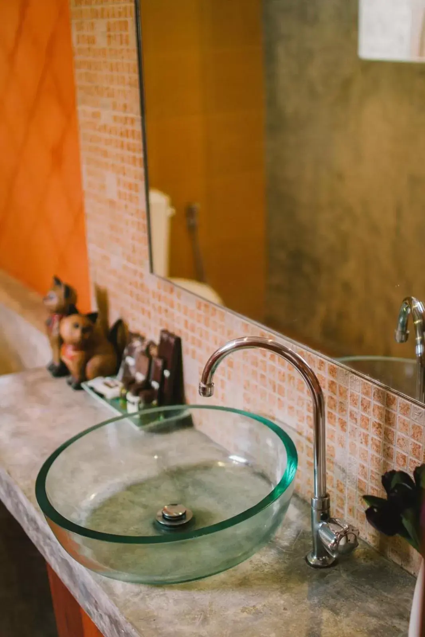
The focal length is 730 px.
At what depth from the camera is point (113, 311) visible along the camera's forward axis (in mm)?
1800

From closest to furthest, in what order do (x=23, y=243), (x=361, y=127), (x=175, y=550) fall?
1. (x=175, y=550)
2. (x=361, y=127)
3. (x=23, y=243)

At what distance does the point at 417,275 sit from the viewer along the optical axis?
1.24m

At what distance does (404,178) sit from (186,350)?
0.55 m

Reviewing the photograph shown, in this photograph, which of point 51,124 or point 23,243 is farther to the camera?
point 23,243

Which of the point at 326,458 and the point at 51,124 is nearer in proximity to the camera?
the point at 326,458

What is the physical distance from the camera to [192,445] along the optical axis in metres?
1.43

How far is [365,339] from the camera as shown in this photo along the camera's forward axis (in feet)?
4.04

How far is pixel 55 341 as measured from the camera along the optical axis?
1.75 metres

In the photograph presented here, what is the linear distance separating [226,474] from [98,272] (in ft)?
2.34

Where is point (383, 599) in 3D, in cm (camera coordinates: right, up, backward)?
(24, -39, -102)

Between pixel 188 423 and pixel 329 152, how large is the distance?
0.62 metres

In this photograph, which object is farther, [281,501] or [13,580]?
[13,580]

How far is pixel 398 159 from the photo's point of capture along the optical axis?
4.32ft

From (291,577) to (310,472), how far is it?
222 mm

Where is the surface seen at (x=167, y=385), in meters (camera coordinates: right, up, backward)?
(-0.10, -0.14, -1.54)

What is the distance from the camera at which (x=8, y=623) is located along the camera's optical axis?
73.2 inches

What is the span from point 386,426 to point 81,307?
49.0 inches

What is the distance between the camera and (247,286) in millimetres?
1518

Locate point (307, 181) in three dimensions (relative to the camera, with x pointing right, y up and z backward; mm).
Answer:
(200, 289, -1536)

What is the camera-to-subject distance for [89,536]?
104cm

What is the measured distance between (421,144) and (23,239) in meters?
1.59

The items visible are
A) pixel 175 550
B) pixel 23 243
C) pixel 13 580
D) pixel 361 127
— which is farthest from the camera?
pixel 23 243
